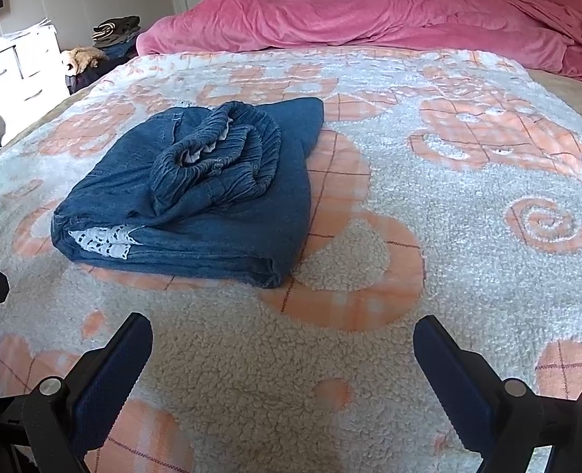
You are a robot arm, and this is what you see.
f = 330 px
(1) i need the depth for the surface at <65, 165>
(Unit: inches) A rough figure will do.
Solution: Around 14 inches.
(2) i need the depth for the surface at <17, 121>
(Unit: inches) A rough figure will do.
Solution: Around 40 inches.
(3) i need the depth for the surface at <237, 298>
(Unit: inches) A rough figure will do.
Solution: Around 7 inches.
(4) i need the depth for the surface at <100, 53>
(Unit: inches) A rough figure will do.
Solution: Around 60 inches.
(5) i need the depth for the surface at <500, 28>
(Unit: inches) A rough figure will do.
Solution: Around 23 inches.
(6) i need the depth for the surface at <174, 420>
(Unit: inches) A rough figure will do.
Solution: Around 5 inches.
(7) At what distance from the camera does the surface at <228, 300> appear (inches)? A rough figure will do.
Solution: Around 7 inches.
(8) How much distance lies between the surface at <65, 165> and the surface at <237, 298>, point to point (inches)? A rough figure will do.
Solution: Around 14 inches.
